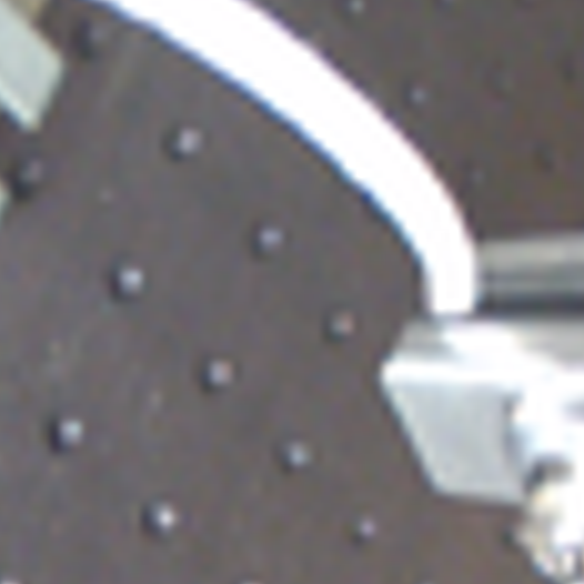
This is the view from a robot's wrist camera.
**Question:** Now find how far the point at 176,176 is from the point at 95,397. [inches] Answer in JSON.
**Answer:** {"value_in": 1.5}

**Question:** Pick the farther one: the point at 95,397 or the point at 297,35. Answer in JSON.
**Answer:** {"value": "point at 297,35"}

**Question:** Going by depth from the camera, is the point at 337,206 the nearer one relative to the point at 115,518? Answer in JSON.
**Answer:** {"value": false}

